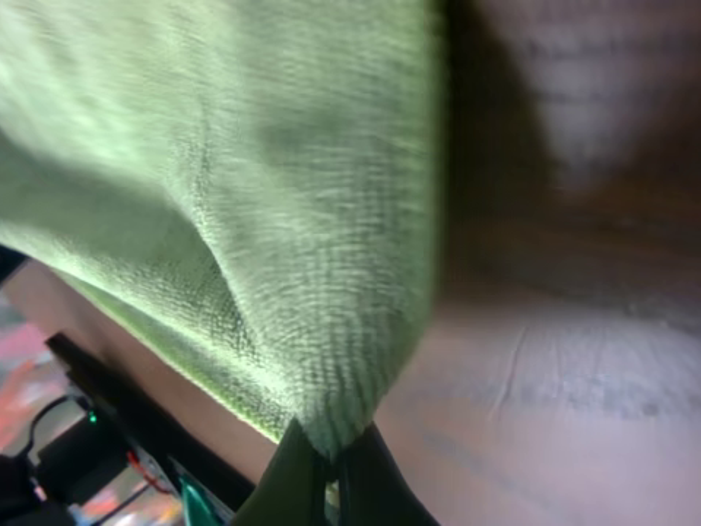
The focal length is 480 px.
| further back: pixel (257, 190) or pixel (120, 116) | Pixel (120, 116) |
| estimated depth of pixel (685, 472) | 83 mm |
| pixel (584, 250) camera distance | 72 mm |
| pixel (232, 501) depth | 309 mm |
| pixel (684, 421) camera distance | 77 mm |
| pixel (608, 113) distance to camera | 60 mm |
